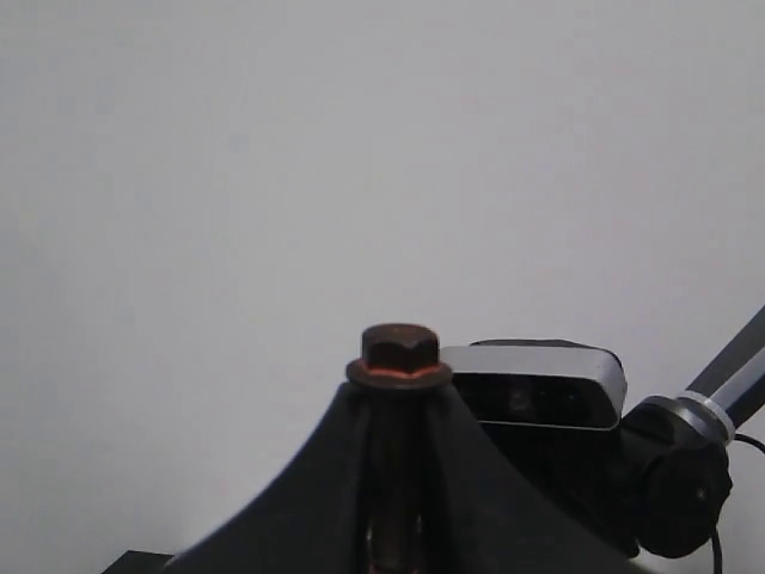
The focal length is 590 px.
Q1. What's your best estimate of how long the bolt seen at (401, 352) is? [inches]
A1. ~0.6 inches

